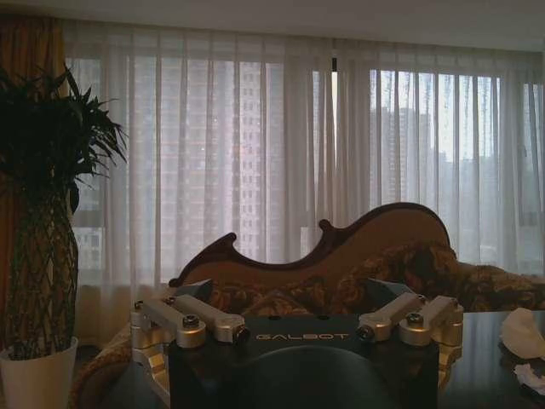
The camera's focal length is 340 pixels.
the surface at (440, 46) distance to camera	279.9 cm
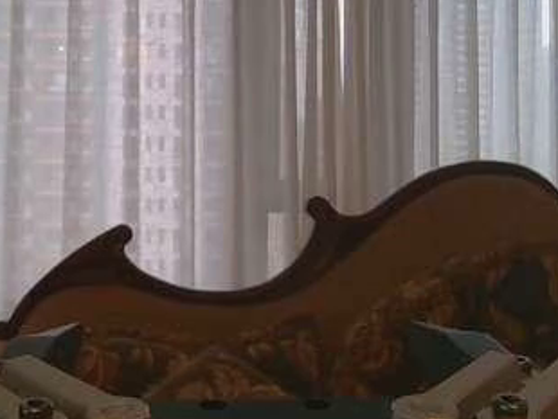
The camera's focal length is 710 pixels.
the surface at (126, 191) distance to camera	251.2 cm
